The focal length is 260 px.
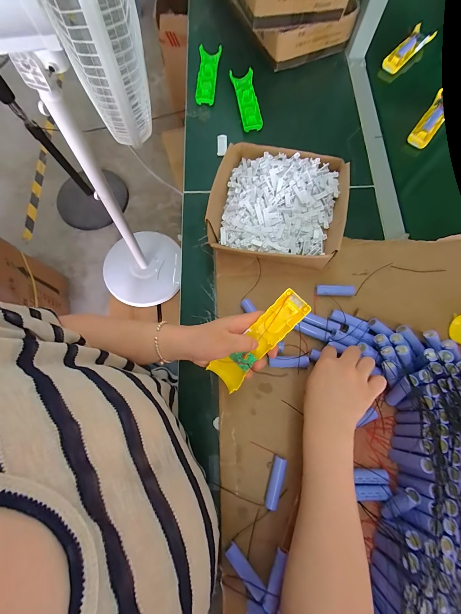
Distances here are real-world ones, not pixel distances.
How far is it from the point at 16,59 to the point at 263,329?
554 millimetres

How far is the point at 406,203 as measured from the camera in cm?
108.6

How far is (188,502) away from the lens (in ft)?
0.78

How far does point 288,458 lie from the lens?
1.279ft

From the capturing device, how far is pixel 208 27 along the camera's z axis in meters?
0.67

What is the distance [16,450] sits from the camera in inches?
6.70

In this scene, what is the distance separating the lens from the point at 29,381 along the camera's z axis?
0.21 m

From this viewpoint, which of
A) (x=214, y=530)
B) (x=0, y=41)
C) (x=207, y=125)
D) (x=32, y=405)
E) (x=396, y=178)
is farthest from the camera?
(x=396, y=178)

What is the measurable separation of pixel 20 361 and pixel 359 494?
442 millimetres

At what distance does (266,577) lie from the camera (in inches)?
13.37

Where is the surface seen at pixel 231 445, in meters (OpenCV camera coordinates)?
(0.001, 0.218, 0.403)

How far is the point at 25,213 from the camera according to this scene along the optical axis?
138.0cm

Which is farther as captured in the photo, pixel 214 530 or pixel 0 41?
pixel 0 41

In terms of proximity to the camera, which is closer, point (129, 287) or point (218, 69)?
point (218, 69)

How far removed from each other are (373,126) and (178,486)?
2.552 feet

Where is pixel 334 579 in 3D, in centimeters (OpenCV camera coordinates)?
(10.5, 27.5, 25.9)

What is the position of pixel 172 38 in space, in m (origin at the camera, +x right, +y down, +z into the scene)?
(-0.251, -1.160, 1.111)

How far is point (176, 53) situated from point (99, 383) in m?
1.51

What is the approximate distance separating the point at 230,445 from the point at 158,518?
8.16 inches

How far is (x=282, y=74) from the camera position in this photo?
62.8 centimetres

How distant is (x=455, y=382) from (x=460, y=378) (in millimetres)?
12

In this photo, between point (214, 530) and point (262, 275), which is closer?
point (214, 530)

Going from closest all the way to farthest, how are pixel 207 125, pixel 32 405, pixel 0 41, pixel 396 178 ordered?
pixel 32 405
pixel 0 41
pixel 207 125
pixel 396 178
